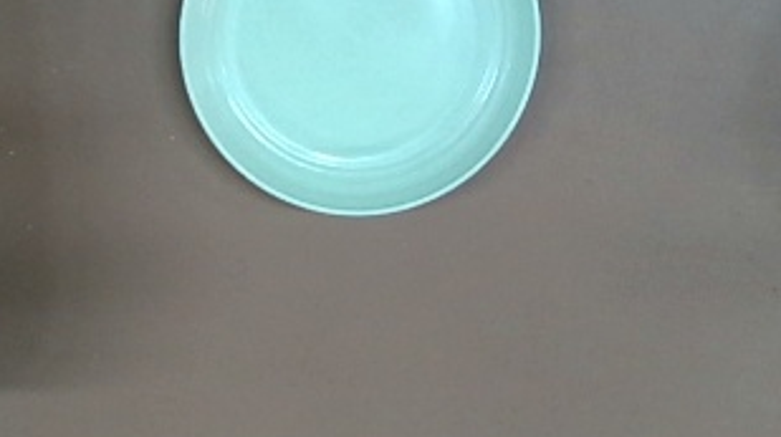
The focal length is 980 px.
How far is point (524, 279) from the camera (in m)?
0.59
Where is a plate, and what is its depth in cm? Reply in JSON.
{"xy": [362, 6], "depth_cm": 55.2}
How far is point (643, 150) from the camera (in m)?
0.58
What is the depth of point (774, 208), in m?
0.59
